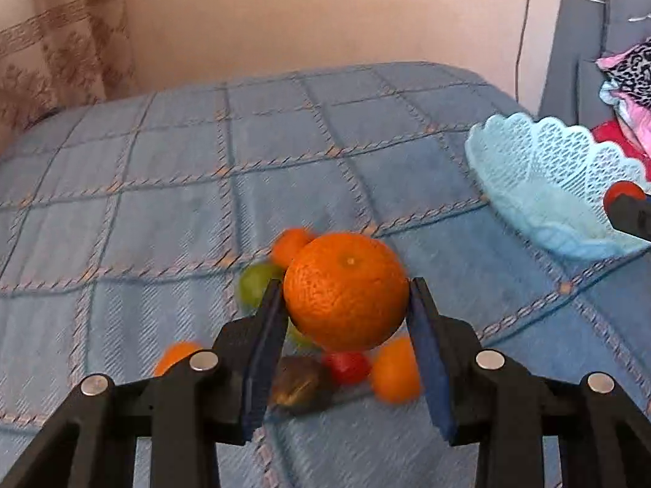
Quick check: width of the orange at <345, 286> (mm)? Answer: 37
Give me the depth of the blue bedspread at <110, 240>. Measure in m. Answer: 0.299
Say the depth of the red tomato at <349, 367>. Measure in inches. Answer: 8.2
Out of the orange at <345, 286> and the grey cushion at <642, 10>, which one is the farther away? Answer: grey cushion
